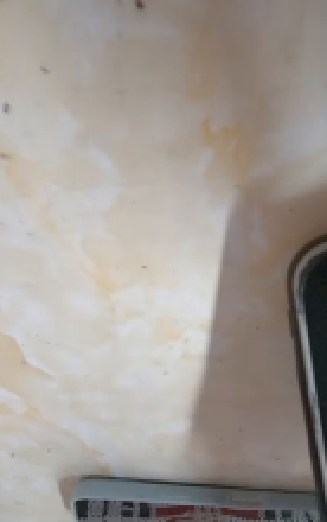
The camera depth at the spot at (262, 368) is 5.5 in.
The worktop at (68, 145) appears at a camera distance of 3.8 in.
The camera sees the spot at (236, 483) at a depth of 8.3 in.
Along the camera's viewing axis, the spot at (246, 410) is 6.3 in out.
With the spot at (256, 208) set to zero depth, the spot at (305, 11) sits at -1.0 in.
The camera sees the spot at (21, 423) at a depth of 7.4 in.
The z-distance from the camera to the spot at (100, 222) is 4.3 in.
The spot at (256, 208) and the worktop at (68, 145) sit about 1.8 in from each other.
